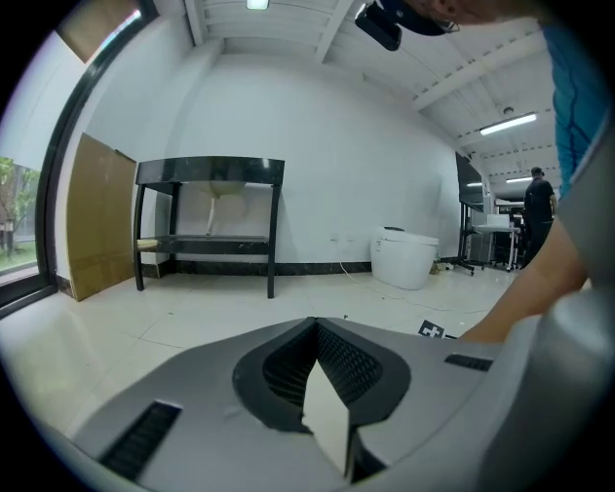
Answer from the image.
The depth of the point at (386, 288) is 1.15 meters.
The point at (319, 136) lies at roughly 1.36 meters from the camera.
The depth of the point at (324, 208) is 1.47 meters.
